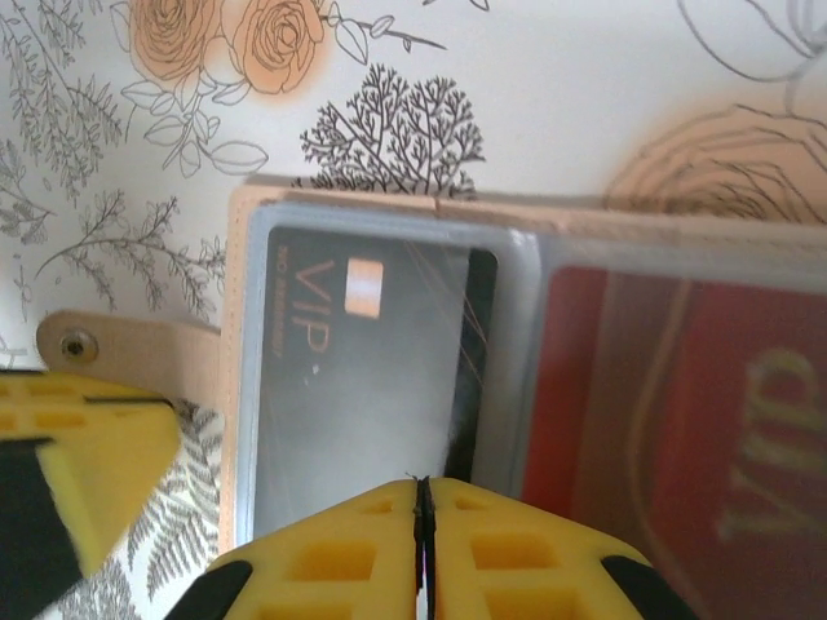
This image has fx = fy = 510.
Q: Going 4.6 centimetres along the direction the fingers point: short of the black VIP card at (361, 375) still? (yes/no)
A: no
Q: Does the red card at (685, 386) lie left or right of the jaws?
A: For the red card at (685, 386), it's right.
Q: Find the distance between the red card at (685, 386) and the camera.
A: It's about 8.1 centimetres away.
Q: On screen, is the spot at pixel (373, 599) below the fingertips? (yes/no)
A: Yes.
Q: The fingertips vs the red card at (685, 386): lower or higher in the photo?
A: In the photo, the fingertips appear lower than the red card at (685, 386).
